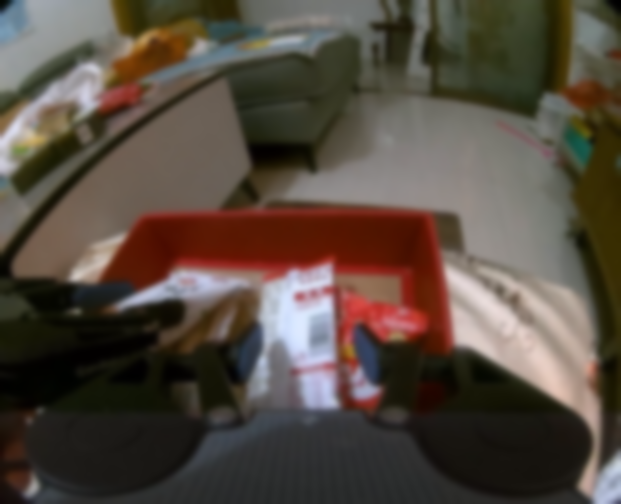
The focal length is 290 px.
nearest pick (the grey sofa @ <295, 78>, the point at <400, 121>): The grey sofa @ <295, 78>
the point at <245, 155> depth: 27.9 in
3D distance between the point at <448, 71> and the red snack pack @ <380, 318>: 67.5 in
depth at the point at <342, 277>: 10.7 in
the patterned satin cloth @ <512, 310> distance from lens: 8.6 in
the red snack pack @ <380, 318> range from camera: 7.2 in
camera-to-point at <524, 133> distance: 39.1 in
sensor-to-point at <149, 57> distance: 28.8 in
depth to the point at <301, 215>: 9.3 in
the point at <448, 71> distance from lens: 48.9 in
